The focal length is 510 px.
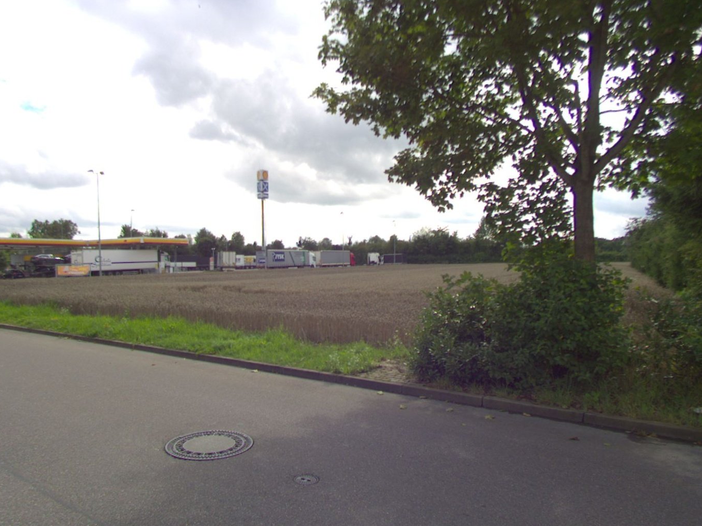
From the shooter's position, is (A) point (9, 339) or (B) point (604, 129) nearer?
(B) point (604, 129)

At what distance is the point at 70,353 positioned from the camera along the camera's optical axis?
9.21m

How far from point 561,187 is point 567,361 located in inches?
96.5

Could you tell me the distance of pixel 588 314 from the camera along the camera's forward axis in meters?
5.92

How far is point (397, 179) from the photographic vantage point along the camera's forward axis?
735 centimetres

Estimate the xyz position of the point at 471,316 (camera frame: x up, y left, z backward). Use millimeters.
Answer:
(-699, -1576, -7058)

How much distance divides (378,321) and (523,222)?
3672 millimetres

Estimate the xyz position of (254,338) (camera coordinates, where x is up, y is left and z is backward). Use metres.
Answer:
(-1.48, 1.96, -10.24)

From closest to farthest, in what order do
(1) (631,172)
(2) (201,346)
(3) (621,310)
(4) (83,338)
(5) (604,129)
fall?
(3) (621,310), (5) (604,129), (1) (631,172), (2) (201,346), (4) (83,338)

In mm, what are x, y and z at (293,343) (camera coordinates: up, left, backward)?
(-1385, 1032, -8994)

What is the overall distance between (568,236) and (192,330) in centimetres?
725

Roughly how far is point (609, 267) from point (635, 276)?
11.5 inches

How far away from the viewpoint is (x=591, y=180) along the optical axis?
6.70 meters

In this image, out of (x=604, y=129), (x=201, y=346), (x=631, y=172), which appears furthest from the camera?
(x=201, y=346)

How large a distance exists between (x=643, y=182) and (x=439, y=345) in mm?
3911

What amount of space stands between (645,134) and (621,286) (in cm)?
193

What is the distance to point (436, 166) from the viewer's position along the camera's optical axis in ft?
22.9

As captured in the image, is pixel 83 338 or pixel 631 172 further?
pixel 83 338

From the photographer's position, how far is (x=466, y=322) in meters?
6.94

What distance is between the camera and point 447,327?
261 inches

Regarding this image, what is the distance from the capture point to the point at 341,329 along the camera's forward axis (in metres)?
9.94

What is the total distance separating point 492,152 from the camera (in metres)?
7.80

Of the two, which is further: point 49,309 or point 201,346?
point 49,309
